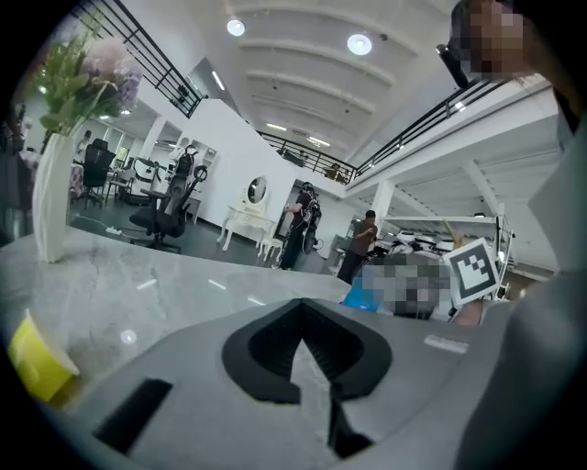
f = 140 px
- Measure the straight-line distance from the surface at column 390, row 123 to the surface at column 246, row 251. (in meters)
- Approximately 5.76m.
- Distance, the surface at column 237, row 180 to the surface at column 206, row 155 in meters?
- Approximately 1.03m.
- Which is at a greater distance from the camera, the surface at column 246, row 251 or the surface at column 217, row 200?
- The surface at column 217, row 200.
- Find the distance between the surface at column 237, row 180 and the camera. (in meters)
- Approximately 3.18m.
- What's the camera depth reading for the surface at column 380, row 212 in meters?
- Approximately 2.41m.
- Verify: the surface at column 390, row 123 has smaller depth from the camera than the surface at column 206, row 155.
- No.
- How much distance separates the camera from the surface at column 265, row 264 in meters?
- Approximately 2.35m.
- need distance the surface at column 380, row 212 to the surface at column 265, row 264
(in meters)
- Approximately 2.33m.
